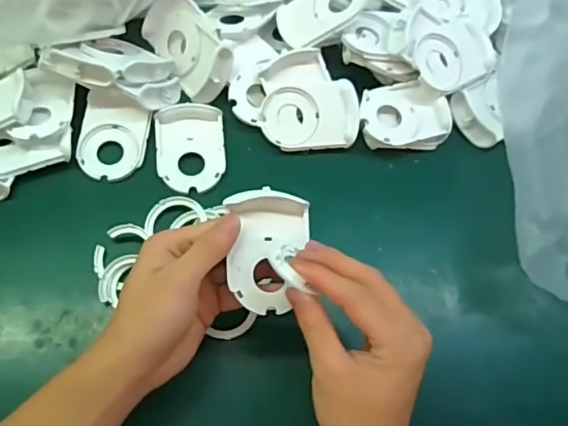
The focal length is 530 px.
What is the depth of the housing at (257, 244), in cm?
35.0
